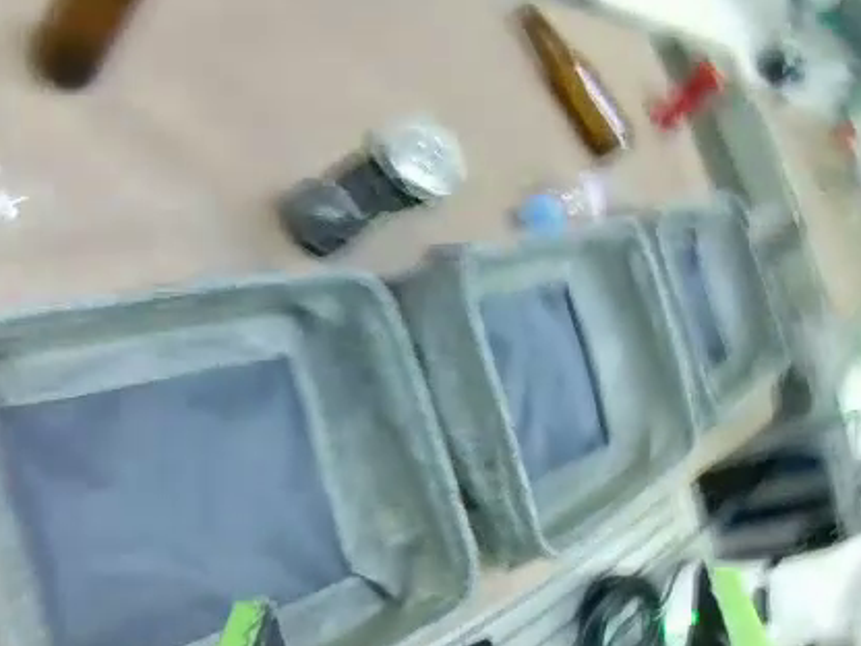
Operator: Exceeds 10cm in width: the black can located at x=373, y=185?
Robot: Nope.
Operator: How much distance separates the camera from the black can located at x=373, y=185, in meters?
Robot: 0.458m, roughly.
